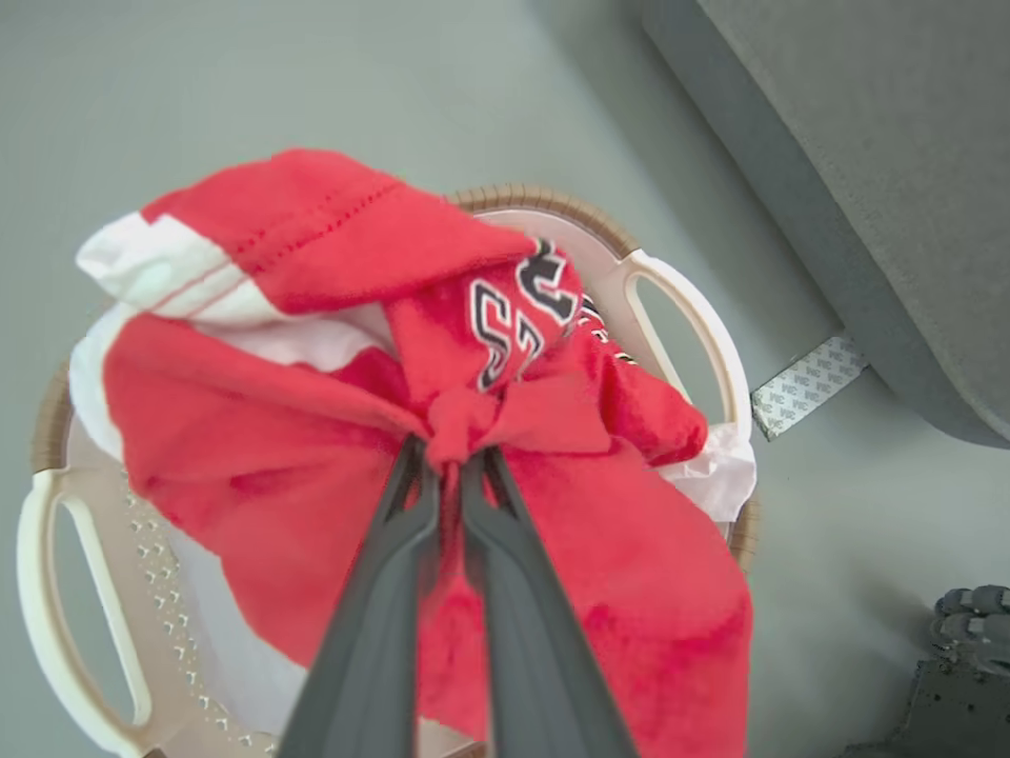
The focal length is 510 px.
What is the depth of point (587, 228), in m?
0.27
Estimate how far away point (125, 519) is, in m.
0.25
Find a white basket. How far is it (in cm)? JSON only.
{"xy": [36, 601], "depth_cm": 18.1}
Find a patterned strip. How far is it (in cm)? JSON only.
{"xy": [807, 383], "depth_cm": 43.2}
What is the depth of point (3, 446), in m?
0.34
